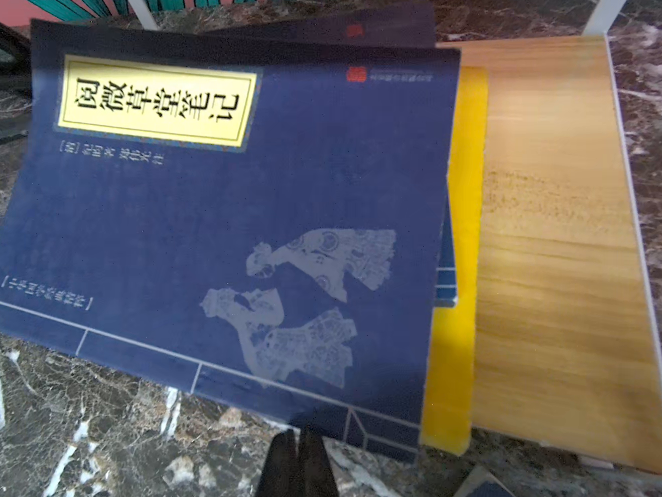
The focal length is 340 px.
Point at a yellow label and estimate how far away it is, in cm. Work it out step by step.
Pixel: (128, 98)
Endpoints: (153, 138), (161, 65)
Apparent size = sqrt((161 - 153)^2 + (138 - 65)^2) = 73 px
Physical size ≈ 2.9 cm
Distance from the camera = focal length * physical size / apparent size = 340 * 2.9 / 73 = 13.5 cm
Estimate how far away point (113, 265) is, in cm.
13.3
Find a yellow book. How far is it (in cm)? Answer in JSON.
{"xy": [445, 420], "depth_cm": 10.3}
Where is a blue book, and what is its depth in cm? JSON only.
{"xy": [218, 242], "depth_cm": 12.5}
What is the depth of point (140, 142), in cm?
14.3
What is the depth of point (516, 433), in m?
0.121
